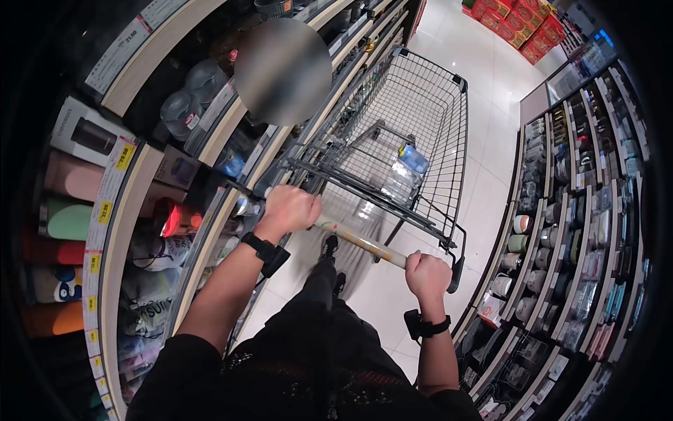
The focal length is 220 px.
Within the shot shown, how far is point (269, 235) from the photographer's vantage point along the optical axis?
0.394 m

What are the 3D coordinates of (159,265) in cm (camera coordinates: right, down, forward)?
(-40.5, 13.5, 39.6)

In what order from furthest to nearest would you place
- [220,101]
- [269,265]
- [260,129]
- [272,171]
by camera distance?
[260,129] > [272,171] > [269,265] > [220,101]

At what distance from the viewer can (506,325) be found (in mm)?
842

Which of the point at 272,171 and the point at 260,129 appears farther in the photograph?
the point at 260,129

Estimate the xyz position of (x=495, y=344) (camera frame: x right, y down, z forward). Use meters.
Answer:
(1.020, 0.816, 0.816)

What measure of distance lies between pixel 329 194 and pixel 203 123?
4.009 ft

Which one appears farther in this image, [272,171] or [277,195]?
[272,171]

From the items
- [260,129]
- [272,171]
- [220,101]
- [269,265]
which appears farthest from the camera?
[260,129]

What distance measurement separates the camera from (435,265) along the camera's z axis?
0.395 m

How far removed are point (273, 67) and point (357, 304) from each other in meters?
1.379

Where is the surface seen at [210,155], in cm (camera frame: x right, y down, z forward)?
(-21.7, -10.2, 35.3)

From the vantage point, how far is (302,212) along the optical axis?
16.53 inches

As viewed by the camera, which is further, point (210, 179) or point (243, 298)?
point (210, 179)

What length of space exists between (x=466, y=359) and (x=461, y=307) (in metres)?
0.419

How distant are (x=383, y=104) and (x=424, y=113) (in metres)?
0.217

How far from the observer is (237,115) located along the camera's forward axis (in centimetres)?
36.4

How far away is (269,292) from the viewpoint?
1.560 m

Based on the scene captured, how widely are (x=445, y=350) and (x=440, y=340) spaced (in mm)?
25

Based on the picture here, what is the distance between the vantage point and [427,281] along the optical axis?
384 mm

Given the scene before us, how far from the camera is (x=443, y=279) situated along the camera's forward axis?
38.8cm

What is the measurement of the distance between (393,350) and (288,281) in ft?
3.118

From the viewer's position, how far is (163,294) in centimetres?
43.1
